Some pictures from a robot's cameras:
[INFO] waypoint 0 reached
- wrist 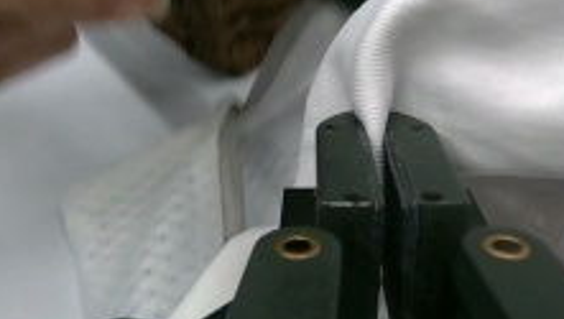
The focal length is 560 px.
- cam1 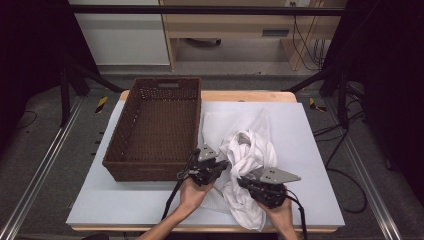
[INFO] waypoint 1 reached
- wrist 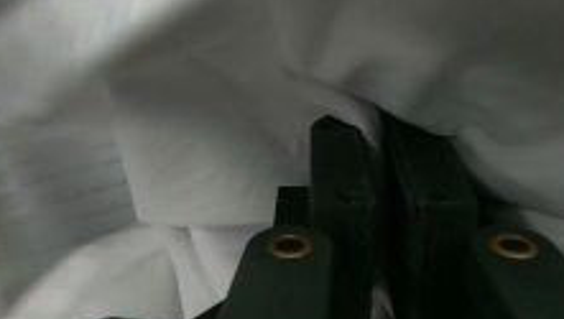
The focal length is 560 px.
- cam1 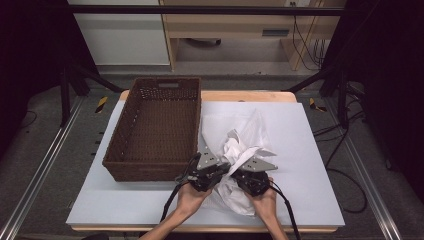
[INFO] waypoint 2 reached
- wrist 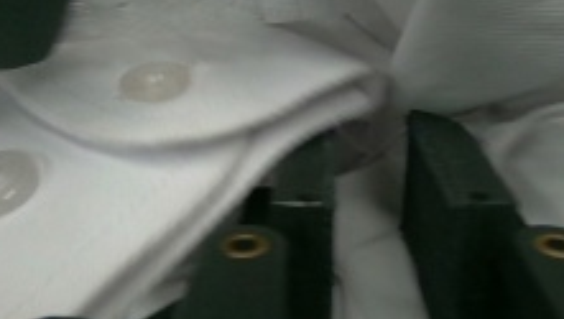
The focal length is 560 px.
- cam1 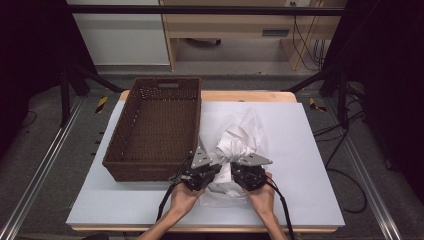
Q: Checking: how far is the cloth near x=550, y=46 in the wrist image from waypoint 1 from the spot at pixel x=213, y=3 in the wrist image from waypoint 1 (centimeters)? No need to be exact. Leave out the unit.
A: 5
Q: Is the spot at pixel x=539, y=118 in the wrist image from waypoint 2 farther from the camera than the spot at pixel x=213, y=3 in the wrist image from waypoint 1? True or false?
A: True
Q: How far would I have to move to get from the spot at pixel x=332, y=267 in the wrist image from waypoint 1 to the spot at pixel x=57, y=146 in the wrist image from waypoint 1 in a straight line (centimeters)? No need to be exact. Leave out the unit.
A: 11
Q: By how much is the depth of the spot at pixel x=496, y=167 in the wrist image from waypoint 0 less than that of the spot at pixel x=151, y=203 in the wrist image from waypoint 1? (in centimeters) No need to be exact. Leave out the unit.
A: 2
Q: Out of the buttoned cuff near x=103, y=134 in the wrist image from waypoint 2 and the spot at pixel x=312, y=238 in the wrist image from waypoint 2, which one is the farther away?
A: buttoned cuff near x=103, y=134 in the wrist image from waypoint 2
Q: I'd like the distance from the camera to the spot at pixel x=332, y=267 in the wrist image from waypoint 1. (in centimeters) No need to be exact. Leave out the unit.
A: 7
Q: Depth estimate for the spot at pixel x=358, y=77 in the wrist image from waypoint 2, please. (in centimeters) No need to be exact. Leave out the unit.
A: 10
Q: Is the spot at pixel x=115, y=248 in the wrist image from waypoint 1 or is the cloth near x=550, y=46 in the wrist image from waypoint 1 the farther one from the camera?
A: spot at pixel x=115, y=248 in the wrist image from waypoint 1
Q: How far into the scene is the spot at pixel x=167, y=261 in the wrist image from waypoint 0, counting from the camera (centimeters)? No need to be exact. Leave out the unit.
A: 20
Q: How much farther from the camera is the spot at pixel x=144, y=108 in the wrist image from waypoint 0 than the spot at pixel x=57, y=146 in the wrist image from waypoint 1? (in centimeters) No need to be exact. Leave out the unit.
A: 10
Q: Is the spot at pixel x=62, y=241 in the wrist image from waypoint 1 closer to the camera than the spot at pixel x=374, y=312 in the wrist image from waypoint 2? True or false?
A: False
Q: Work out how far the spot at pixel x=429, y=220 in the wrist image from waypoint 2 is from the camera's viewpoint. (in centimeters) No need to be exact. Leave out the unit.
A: 9
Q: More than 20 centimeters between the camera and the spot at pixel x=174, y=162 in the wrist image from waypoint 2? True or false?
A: False
